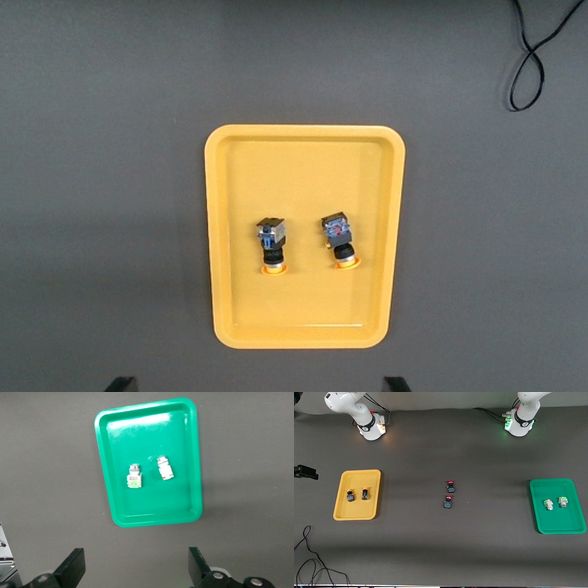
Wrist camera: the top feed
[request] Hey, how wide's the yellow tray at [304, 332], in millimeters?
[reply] 266 millimeters
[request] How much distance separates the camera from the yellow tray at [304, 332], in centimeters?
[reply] 65.5 centimeters
